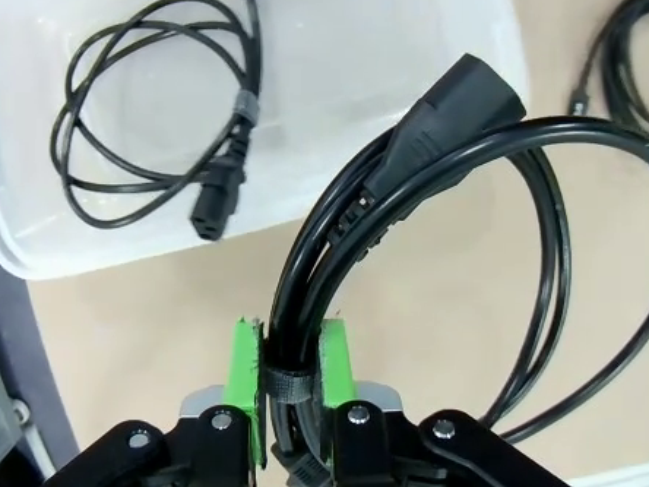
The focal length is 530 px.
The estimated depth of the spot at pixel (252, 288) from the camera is 41 centimetres.
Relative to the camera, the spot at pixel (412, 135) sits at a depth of 14 centimetres.
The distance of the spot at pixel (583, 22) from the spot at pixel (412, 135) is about 29 centimetres.
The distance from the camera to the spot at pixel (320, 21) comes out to 34 centimetres.
